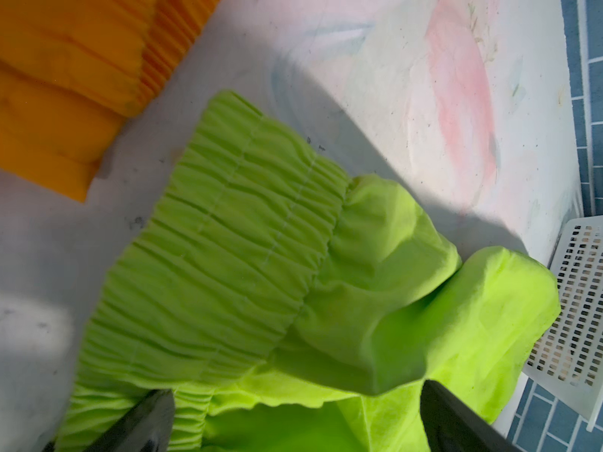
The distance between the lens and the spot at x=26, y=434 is 80 millimetres.
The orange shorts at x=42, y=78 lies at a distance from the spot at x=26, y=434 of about 106 millimetres.
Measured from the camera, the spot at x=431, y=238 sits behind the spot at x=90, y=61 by 76 millimetres.
